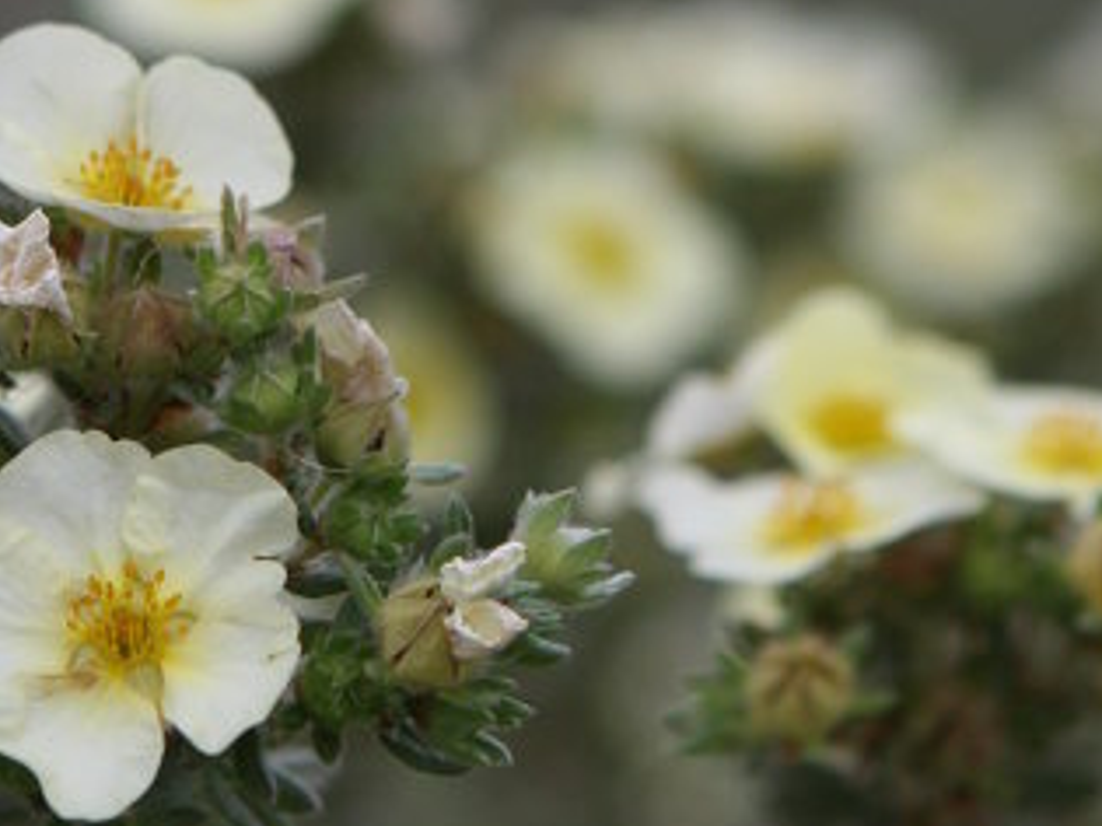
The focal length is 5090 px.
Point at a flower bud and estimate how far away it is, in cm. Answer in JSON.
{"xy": [358, 390], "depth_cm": 41.7}
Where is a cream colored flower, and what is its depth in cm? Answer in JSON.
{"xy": [110, 610], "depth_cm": 40.7}
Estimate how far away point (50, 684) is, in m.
0.406
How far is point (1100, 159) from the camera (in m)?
0.733
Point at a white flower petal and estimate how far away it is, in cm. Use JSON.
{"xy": [82, 747], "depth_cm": 40.3}
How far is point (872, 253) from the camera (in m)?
0.699
